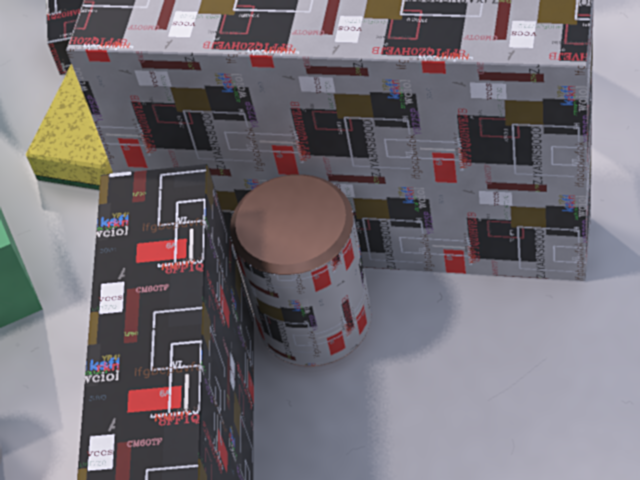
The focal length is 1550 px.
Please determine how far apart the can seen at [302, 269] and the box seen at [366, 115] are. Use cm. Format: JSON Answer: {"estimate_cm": 9.6}
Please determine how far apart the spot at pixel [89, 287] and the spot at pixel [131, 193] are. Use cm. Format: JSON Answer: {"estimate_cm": 18.3}
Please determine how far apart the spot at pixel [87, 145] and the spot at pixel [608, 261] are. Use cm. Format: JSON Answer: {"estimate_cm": 36.7}
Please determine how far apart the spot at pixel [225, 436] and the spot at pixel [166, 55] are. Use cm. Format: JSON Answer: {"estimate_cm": 21.8}
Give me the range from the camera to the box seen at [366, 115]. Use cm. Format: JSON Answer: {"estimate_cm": 89.4}
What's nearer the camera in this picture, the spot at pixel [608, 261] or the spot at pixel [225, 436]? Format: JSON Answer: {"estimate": "spot at pixel [225, 436]"}
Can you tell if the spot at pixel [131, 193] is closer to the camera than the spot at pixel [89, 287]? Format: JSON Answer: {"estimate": true}
